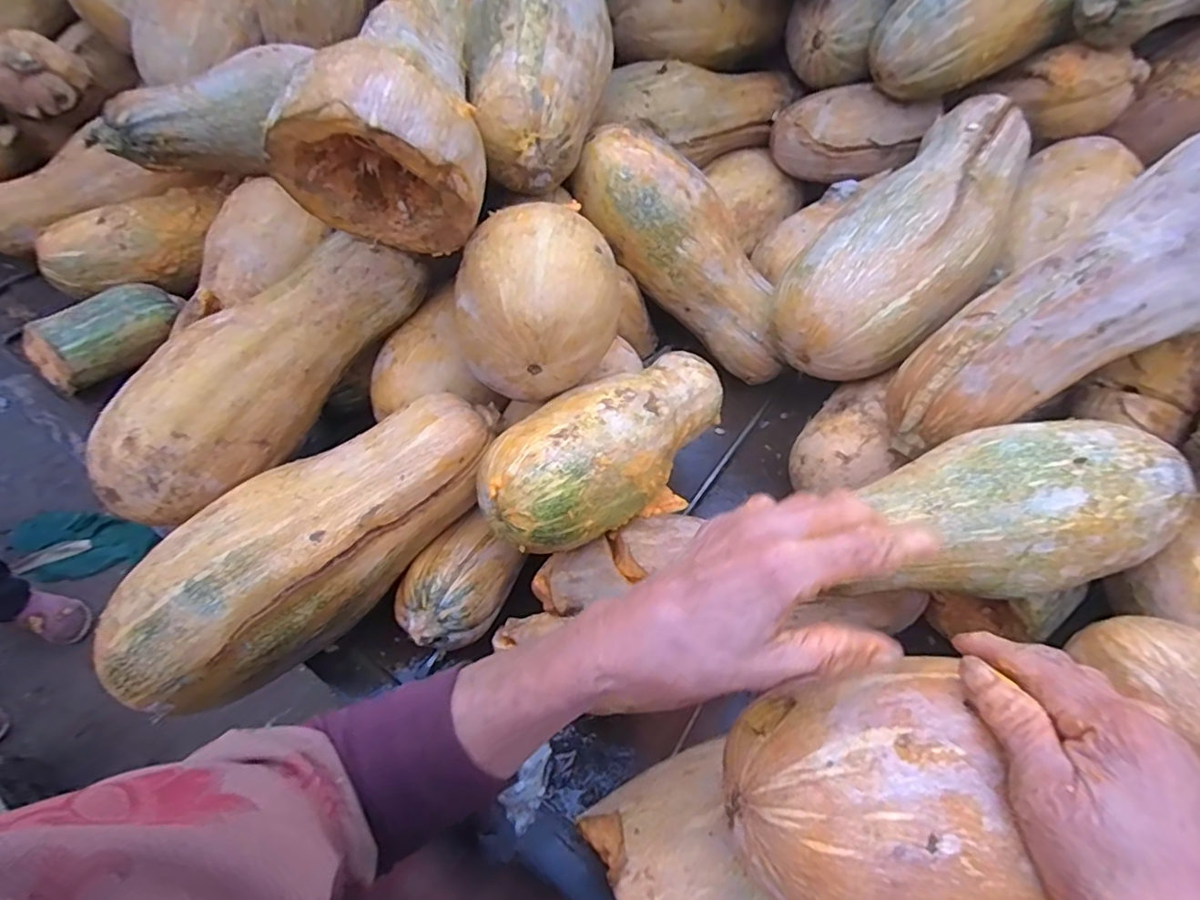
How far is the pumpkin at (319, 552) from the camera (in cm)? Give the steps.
Opposite edges: (99, 683), (497, 418)
Real size: about 36.4 cm
Apparent size = sqrt((497 - 99)^2 + (683 - 418)^2) = 478 px
Focal length: about 580 px
Distance = focal length * real size / apparent size = 580 * 36.4 / 478 = 44.2 cm
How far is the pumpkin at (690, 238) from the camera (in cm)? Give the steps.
Opposite edges: (594, 130), (778, 373)
Real size: about 32.4 cm
Apparent size = sqrt((778 - 594)^2 + (373 - 130)^2) = 305 px
Distance = focal length * real size / apparent size = 580 * 32.4 / 305 = 61.6 cm
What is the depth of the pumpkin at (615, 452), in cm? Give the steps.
Opposite edges: (490, 523), (717, 372)
Real size: about 22.2 cm
Apparent size = sqrt((717 - 490)^2 + (523 - 372)^2) = 273 px
Distance = focal length * real size / apparent size = 580 * 22.2 / 273 = 47.2 cm
